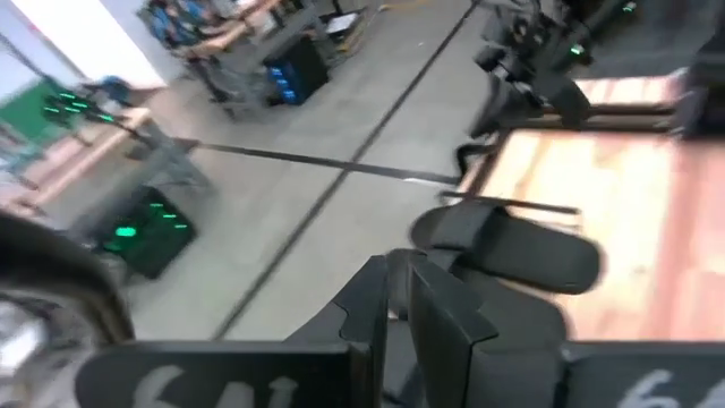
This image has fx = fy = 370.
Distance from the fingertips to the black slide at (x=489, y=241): 424mm.
